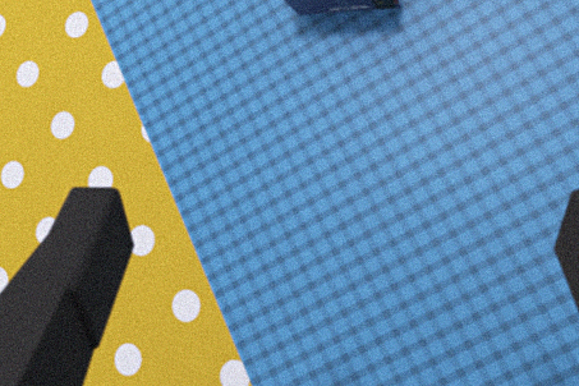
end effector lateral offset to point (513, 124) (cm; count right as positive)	+8.0
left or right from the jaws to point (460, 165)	right
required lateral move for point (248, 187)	left
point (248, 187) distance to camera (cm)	30.0
